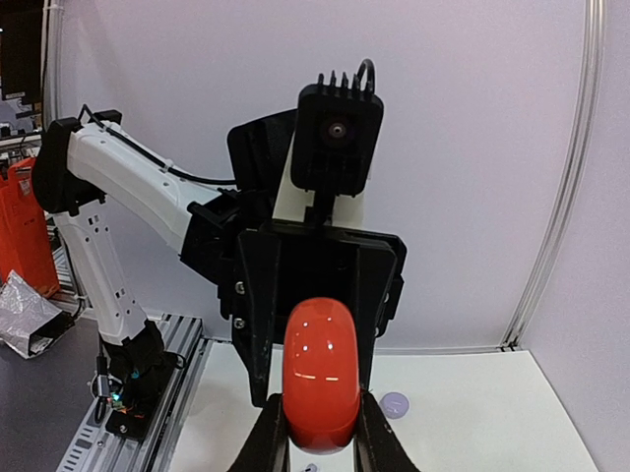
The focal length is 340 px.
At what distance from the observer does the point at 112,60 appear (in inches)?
18.21

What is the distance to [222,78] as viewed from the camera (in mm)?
485

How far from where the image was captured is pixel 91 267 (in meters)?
0.353

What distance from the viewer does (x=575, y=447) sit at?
1.258 ft

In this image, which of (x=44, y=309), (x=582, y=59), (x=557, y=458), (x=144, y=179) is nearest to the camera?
(x=144, y=179)

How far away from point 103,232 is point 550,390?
0.820 meters

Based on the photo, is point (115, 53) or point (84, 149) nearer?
point (84, 149)

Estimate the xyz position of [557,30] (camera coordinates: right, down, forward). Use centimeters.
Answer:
(43.9, -37.1, 42.2)

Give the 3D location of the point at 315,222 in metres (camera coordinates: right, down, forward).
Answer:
(-0.001, -0.007, 0.182)

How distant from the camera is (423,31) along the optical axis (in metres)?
0.448

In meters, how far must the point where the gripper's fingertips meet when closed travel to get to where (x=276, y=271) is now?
0.064

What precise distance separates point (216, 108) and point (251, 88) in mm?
67

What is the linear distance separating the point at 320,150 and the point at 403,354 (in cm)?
60.8

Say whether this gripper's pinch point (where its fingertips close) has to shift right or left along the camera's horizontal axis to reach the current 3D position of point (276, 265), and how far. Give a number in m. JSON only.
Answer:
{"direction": "left", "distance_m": 0.019}

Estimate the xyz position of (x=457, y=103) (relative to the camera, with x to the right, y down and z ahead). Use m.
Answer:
(0.233, -0.217, 0.495)

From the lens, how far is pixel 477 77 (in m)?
0.474

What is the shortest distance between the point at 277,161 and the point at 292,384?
0.596 ft

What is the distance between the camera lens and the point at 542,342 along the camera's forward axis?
587 millimetres

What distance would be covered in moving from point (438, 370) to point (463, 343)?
15.8 centimetres

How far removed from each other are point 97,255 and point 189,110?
0.927 feet

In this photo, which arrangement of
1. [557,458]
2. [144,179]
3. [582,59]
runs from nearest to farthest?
[144,179] < [557,458] < [582,59]

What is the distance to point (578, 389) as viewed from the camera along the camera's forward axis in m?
0.448

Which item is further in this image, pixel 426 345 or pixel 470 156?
pixel 426 345

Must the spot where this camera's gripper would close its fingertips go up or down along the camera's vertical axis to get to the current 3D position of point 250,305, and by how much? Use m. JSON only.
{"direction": "up", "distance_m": 0.025}

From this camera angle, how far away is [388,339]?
70.1 cm

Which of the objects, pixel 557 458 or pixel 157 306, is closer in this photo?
pixel 557 458

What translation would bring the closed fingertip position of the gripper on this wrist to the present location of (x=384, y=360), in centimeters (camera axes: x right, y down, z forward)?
(13.0, 19.0, 52.0)
